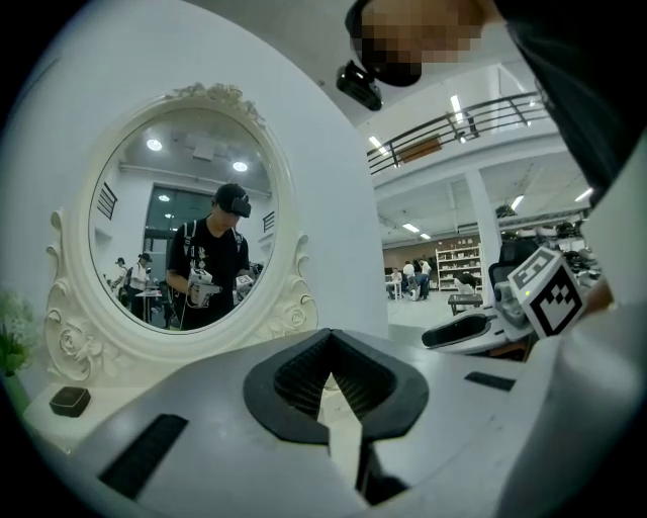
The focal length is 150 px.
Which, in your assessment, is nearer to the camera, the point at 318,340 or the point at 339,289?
the point at 318,340

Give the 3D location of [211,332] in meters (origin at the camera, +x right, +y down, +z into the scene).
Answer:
(-0.225, 0.145, 0.242)

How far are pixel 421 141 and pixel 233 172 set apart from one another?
11.478ft

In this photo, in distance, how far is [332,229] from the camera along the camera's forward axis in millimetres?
539

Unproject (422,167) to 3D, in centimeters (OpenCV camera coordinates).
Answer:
(159.9, -152.6, 206.8)

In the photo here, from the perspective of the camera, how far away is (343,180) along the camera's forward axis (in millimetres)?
646

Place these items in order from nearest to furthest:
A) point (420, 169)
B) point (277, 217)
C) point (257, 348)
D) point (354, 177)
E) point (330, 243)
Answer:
point (257, 348) < point (277, 217) < point (330, 243) < point (354, 177) < point (420, 169)

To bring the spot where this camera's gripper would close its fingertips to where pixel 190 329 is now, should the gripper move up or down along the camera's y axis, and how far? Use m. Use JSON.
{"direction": "down", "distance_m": 0.089}

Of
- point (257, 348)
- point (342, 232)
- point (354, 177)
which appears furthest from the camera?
point (354, 177)

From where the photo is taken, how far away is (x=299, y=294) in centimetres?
39.5

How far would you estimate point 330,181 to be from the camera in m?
0.567

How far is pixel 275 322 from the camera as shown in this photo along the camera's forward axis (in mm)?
340

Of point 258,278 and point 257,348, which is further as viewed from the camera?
point 258,278

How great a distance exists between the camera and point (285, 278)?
0.367 metres

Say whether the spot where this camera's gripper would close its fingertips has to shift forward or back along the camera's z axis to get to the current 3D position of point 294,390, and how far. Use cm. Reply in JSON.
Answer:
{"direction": "back", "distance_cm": 4.6}

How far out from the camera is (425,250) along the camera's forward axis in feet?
16.629

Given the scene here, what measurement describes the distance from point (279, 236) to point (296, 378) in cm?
35.7

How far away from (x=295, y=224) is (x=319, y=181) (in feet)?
0.737

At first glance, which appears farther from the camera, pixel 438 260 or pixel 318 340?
pixel 438 260

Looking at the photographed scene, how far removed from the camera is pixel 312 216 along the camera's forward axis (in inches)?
18.67

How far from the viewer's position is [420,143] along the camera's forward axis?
2.202 metres

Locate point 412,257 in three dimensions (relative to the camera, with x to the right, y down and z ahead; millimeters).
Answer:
(3172, -49, 5122)

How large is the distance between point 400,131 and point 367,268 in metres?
5.109

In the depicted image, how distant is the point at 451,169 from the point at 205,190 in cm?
295.4

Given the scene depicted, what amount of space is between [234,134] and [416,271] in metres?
5.888

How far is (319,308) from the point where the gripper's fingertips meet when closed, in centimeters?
35.6

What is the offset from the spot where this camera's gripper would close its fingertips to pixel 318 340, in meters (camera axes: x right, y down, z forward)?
(-0.013, 0.000, -0.017)
